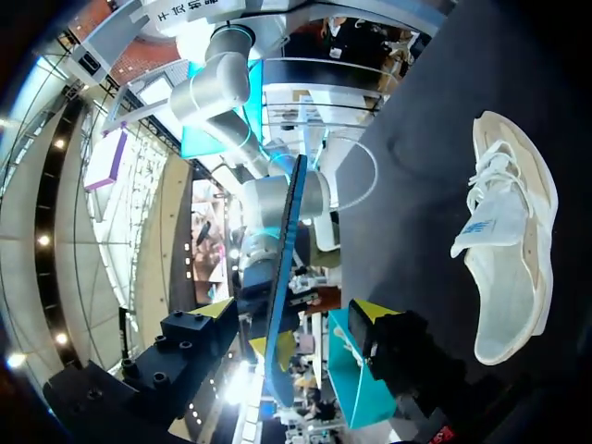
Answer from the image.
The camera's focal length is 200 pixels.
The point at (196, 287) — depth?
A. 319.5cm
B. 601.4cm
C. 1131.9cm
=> B
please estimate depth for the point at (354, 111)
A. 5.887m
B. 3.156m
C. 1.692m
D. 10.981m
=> C
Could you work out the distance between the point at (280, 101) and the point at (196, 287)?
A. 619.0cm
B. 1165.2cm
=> A
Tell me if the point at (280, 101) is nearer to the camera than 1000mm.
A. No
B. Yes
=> A
